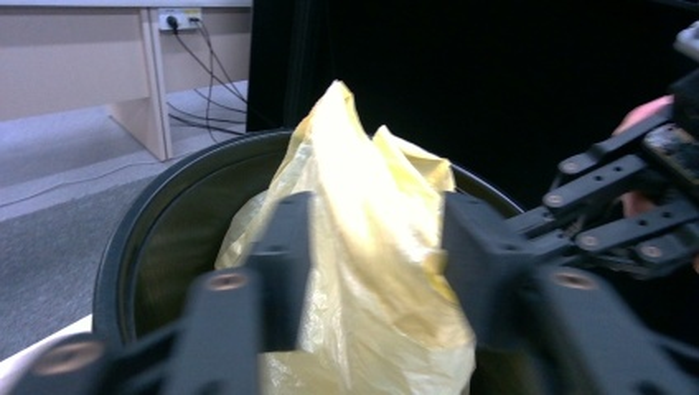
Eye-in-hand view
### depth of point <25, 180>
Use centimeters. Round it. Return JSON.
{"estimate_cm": 142}

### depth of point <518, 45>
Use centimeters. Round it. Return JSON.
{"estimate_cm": 95}

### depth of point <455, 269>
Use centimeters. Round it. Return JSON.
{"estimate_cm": 9}

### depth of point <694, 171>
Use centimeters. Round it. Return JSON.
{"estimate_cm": 16}

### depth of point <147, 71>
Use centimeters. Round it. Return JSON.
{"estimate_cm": 142}

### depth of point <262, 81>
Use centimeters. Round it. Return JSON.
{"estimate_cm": 153}

